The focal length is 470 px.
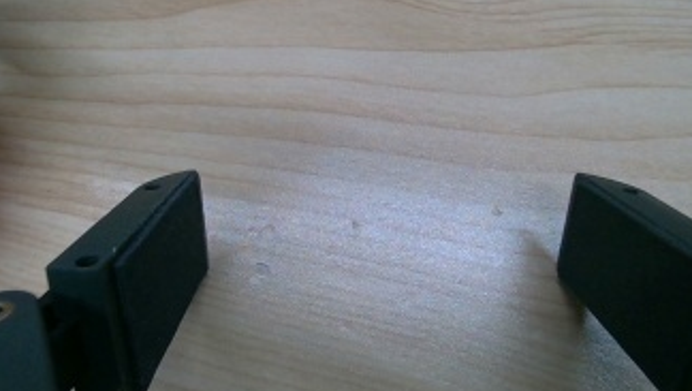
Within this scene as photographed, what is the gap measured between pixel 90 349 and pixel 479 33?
120 millimetres

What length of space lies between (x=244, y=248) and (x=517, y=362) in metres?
0.061

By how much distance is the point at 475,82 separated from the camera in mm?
123

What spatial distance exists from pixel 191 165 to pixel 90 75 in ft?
0.138

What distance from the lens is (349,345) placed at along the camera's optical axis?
93 millimetres

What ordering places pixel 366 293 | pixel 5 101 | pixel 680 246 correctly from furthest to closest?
1. pixel 5 101
2. pixel 366 293
3. pixel 680 246

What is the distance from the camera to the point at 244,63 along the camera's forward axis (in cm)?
12.6

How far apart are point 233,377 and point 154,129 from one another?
0.063 metres

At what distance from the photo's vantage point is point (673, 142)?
4.52 inches

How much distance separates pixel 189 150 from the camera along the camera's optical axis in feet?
0.371

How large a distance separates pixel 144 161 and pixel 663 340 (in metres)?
0.108

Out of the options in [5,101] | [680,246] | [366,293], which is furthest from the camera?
[5,101]

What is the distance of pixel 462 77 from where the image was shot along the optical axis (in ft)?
0.405

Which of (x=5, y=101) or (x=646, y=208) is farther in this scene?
(x=5, y=101)

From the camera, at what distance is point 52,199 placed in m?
0.107

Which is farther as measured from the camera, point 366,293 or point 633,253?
point 366,293

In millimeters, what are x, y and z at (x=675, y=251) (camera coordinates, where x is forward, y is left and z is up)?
(64, -46, -8)

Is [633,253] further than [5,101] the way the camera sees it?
No

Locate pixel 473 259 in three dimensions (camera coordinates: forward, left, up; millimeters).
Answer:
(101, -28, -14)

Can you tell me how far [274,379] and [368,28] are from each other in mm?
95

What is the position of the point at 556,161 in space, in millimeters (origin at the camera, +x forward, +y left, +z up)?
(112, -51, 8)

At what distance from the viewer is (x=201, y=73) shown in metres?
0.124

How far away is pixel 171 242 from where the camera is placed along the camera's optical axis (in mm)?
75
